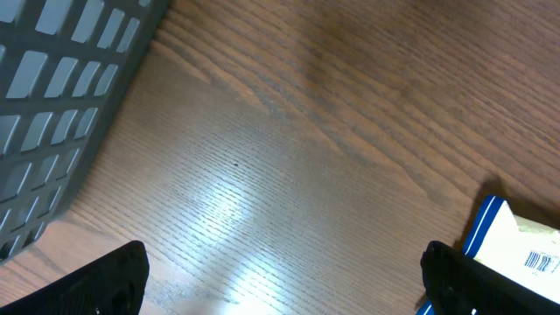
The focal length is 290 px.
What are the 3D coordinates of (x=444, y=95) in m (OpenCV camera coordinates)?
(0.139, -0.053, 0.241)

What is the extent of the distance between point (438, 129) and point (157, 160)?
10.10 inches

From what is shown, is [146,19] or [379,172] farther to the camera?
[379,172]

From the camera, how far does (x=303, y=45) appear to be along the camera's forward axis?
0.24 metres

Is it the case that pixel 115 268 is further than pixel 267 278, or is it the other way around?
pixel 267 278

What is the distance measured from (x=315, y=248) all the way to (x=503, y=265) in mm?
173

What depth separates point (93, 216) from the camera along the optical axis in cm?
28.1

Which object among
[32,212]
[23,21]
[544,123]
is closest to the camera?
[23,21]

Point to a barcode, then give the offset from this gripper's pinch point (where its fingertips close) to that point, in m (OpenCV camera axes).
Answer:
(535,261), offset (0.233, 0.061, 0.163)

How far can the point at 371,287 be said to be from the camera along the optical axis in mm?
273

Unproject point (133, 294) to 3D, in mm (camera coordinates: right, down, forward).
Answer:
(-46, 42, 87)

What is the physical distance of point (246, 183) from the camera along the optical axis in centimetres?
26.5

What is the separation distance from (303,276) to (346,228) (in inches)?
2.50

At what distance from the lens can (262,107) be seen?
0.25 metres

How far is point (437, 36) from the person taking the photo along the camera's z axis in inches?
9.23

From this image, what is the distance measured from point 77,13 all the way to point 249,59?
12.9 centimetres

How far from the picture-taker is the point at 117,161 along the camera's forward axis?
27.0cm

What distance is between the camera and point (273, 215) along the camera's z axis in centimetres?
26.8
